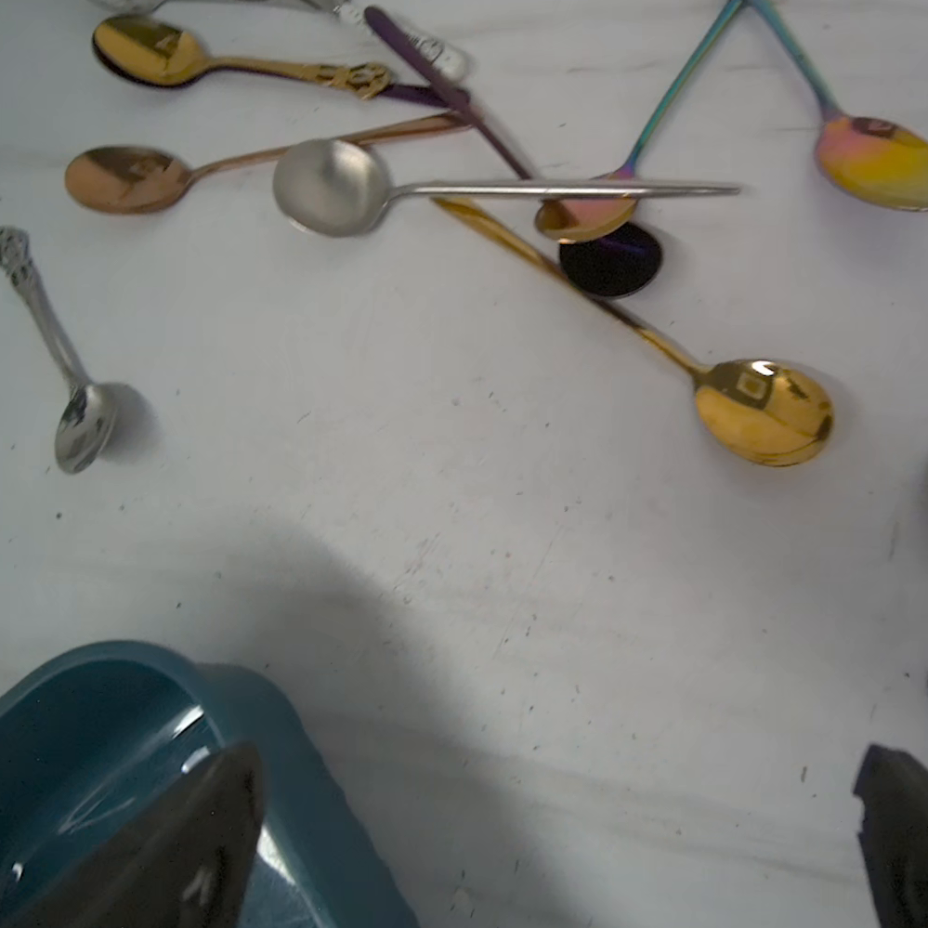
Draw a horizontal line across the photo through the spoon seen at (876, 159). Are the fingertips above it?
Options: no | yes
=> no
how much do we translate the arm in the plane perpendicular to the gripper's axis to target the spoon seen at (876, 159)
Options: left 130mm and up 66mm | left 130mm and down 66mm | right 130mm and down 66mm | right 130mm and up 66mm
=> right 130mm and up 66mm
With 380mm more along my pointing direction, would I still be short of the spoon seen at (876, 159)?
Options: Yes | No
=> No
